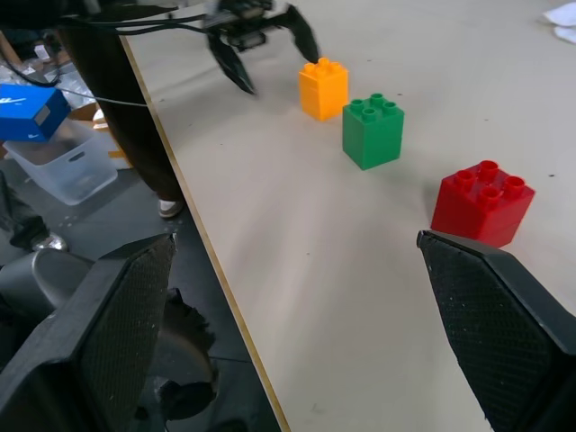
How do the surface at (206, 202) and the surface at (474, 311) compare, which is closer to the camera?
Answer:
The surface at (474, 311).
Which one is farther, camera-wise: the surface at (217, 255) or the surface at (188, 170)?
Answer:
The surface at (188, 170).
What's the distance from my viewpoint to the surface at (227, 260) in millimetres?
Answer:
~212 millimeters.
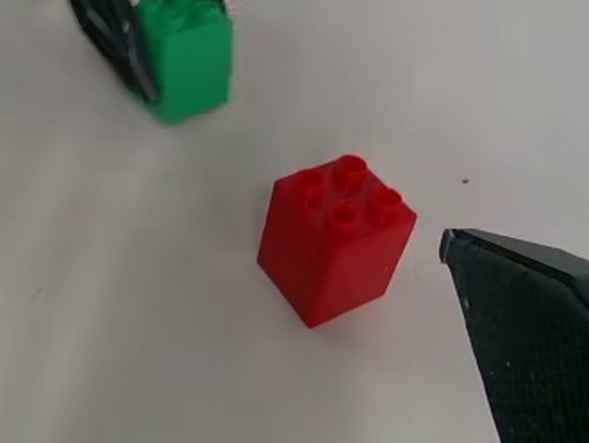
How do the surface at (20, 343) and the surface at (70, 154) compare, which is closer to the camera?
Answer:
The surface at (20, 343).
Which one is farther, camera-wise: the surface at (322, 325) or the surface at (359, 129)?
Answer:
The surface at (359, 129).
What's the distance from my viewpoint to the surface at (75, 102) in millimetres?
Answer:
~277 millimeters.
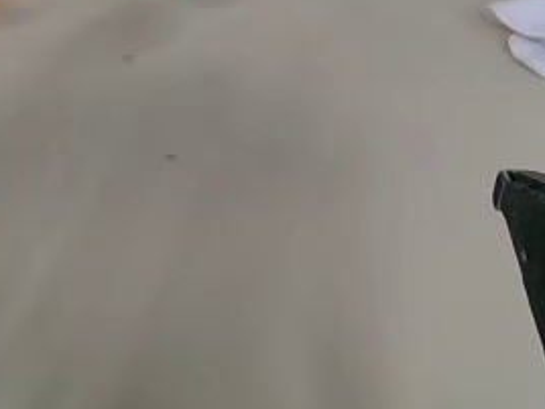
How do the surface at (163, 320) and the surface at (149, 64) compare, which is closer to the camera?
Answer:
The surface at (163, 320).
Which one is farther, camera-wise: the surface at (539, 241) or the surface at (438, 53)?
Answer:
The surface at (438, 53).
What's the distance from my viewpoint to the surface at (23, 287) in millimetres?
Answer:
~243 millimeters.
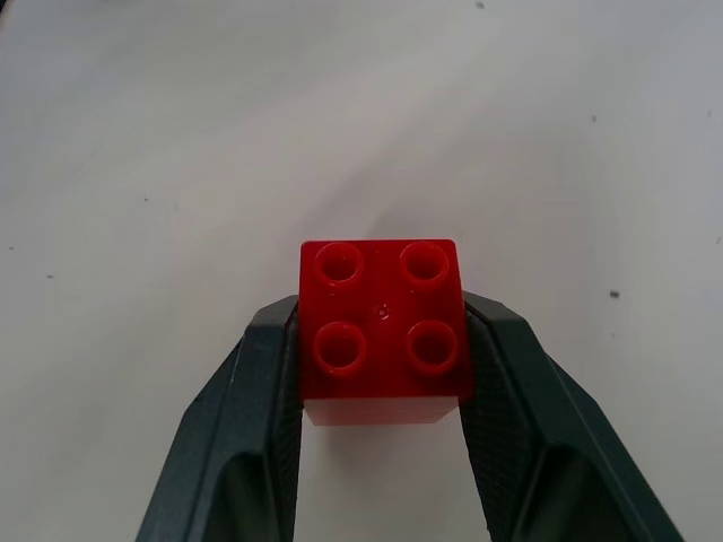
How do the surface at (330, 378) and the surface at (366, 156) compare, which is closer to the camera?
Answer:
The surface at (330, 378).
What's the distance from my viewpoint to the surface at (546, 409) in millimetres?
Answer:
~61 millimeters.
